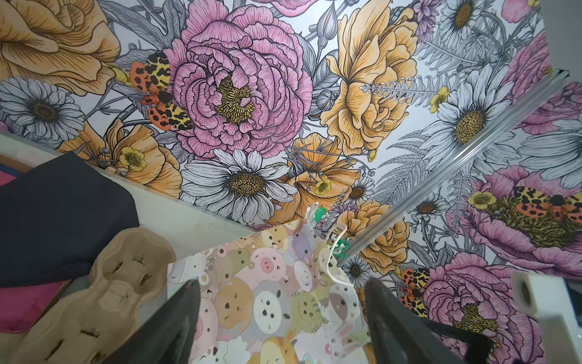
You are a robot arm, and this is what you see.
### Is the distance from the camera to the spot at pixel (468, 195) greater than the distance to the spot at pixel (466, 306)?
Yes.

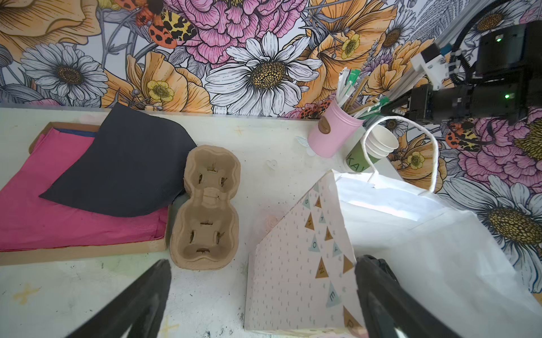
### Is the distance from the camera to the spot at pixel (316, 132) greater than the distance to the spot at pixel (151, 178)?
Yes.

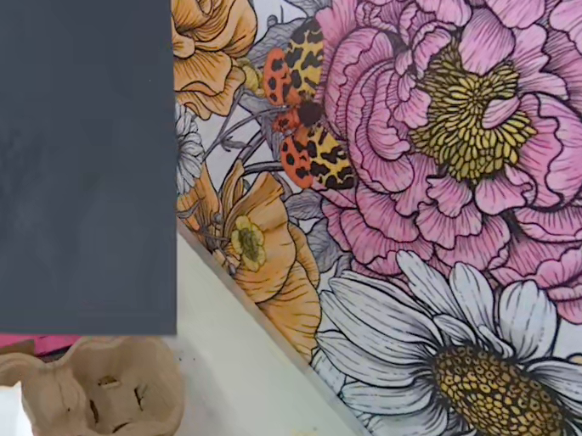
### Is the distance from the camera to the spot at pixel (331, 68) greater than the distance to the spot at pixel (520, 56)?
Yes.

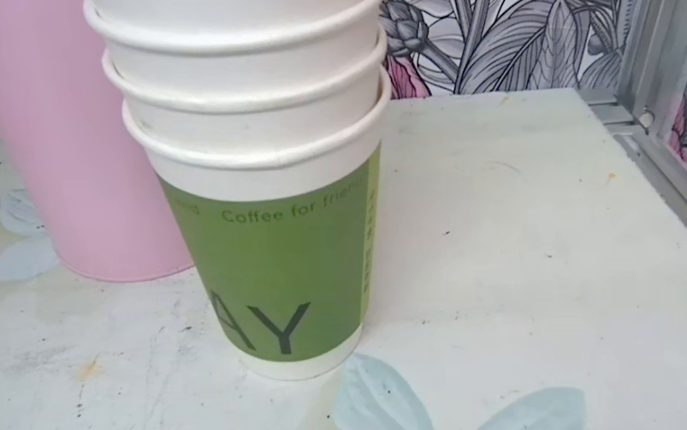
### Is the distance from the camera to the spot at pixel (570, 1) greater than the distance to the spot at pixel (10, 249)?
Yes.

